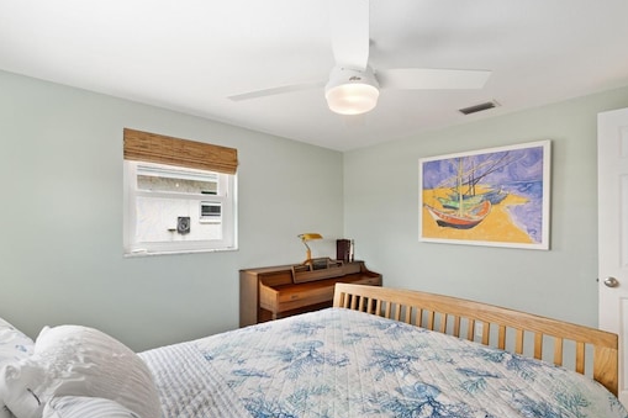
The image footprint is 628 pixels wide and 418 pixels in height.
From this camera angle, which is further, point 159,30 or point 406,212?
point 406,212

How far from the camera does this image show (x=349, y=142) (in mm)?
3702

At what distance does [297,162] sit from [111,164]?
5.91 feet

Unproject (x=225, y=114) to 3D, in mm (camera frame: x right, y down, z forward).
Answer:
(-763, -820, 2823)

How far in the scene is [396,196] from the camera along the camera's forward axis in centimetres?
350

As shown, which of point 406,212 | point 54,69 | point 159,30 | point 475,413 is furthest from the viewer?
point 406,212

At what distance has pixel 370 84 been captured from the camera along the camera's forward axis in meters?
1.42

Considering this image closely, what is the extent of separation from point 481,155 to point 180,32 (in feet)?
8.22

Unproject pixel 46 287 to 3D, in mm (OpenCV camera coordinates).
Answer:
(-1780, 535, 2180)

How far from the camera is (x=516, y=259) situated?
258 cm

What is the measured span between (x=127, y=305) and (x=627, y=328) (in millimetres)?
3518

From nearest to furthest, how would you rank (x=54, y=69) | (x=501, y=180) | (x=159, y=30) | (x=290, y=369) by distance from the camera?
(x=290, y=369) → (x=159, y=30) → (x=54, y=69) → (x=501, y=180)

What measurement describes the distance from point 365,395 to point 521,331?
904mm

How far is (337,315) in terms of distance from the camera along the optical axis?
207 cm

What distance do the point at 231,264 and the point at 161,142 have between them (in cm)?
124

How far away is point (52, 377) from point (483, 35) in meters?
2.17

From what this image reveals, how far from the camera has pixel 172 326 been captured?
8.76 ft

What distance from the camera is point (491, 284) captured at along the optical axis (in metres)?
2.71

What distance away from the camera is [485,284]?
9.02ft

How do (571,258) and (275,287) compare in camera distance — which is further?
(275,287)

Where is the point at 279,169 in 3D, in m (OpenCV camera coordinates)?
(-0.36, -0.42, 3.49)

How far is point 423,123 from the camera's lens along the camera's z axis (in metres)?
3.02

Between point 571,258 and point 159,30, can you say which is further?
point 571,258
